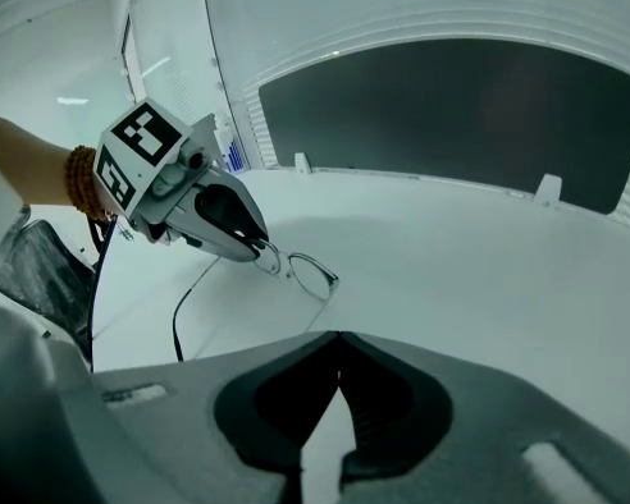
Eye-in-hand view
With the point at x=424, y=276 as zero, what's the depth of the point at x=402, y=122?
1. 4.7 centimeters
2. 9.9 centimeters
2. 9.9 centimeters
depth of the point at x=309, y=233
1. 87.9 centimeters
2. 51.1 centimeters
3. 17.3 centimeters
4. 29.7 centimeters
4. 29.7 centimeters
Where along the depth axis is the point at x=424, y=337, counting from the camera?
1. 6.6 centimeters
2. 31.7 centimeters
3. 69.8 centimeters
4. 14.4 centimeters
4. 14.4 centimeters
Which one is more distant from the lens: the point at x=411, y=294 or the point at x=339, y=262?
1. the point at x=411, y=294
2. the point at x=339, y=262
2. the point at x=339, y=262
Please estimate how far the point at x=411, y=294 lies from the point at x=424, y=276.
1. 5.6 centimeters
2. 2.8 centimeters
2. 2.8 centimeters
